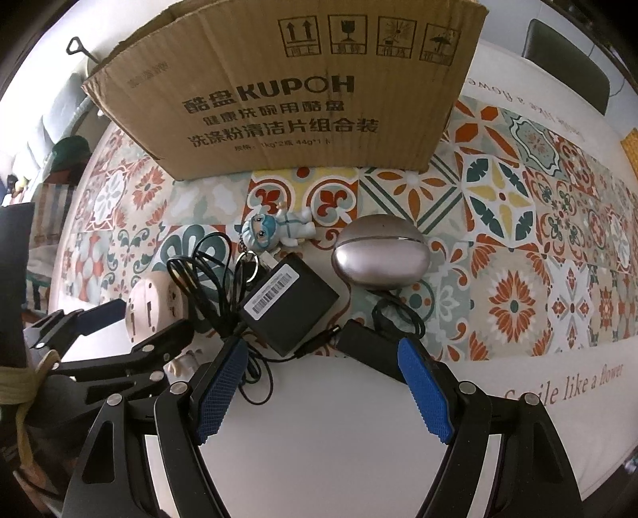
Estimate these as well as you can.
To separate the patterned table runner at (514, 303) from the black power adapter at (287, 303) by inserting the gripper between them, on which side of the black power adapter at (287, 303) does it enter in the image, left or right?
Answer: right
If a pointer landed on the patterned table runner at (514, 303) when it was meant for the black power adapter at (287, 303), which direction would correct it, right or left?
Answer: left
